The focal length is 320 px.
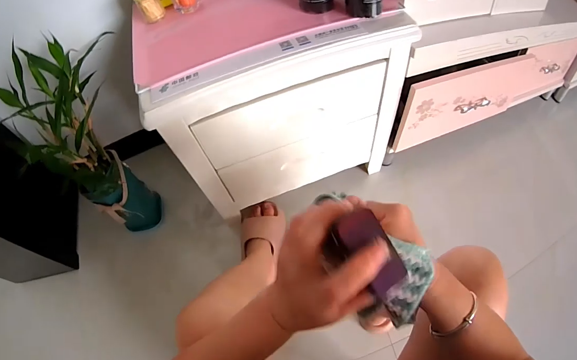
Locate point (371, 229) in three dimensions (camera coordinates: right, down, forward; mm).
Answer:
(55, 32, 204)

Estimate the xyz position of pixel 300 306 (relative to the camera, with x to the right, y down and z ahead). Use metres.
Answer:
(0.011, 0.095, 0.230)

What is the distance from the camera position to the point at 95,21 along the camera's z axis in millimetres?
586

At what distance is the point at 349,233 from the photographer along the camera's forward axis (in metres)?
0.201

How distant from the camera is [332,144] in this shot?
2.229ft

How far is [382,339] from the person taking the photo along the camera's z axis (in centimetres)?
66.7

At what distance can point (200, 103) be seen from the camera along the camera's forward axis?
1.432ft

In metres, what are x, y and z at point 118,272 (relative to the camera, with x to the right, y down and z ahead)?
(-0.509, 0.280, 0.843)

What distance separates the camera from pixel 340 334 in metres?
0.659

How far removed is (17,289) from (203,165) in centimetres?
77.5

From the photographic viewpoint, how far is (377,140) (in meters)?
0.718

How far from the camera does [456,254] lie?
0.349 metres

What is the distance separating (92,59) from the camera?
1.883ft

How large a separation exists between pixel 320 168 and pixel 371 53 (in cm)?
33.5
